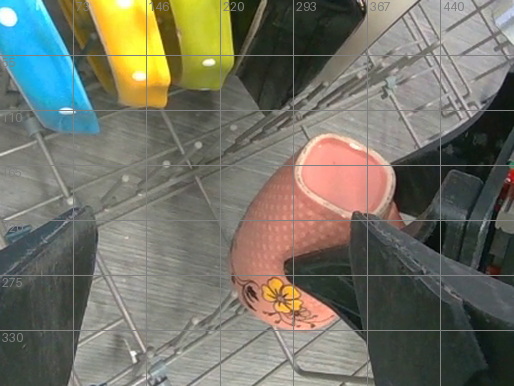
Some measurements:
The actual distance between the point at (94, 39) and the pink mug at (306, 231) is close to 139 millimeters.
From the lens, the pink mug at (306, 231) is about 268 millimeters away.
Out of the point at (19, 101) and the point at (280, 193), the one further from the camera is the point at (19, 101).
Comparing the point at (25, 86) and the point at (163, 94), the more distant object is the point at (163, 94).
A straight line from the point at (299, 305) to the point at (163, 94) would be 136 millimeters long.
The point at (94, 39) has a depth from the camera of 251 millimeters.
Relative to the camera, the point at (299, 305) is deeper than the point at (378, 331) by 170 millimeters.
